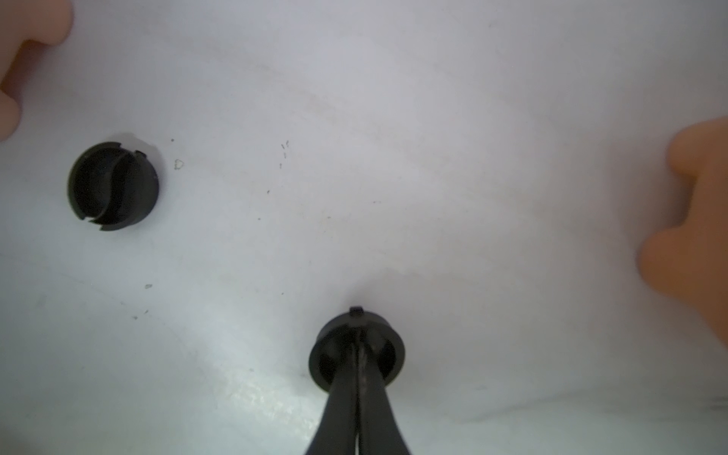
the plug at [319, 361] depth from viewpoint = 9.6 cm.
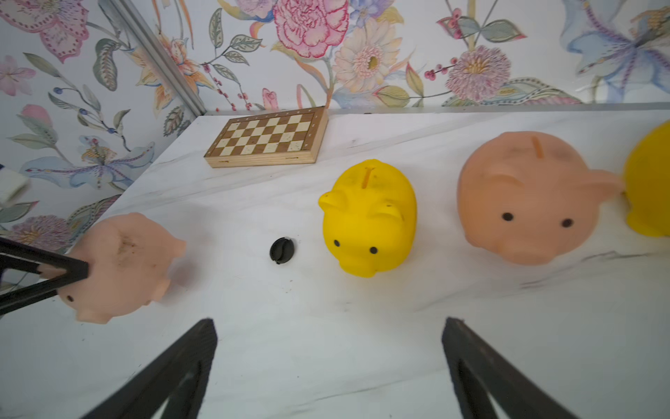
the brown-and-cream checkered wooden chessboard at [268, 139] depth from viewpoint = 45.6 cm.
